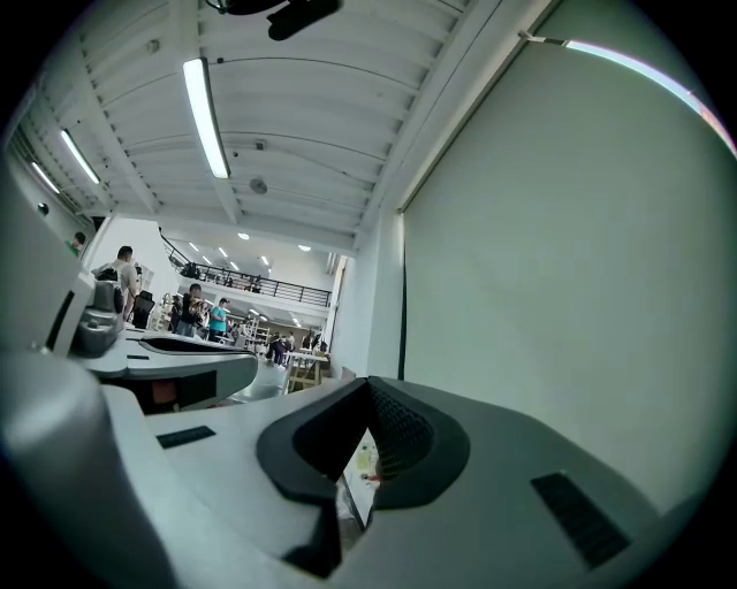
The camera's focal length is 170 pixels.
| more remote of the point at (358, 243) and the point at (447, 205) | The point at (358, 243). |
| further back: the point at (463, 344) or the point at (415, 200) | The point at (415, 200). |
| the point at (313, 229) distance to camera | 251 cm. |
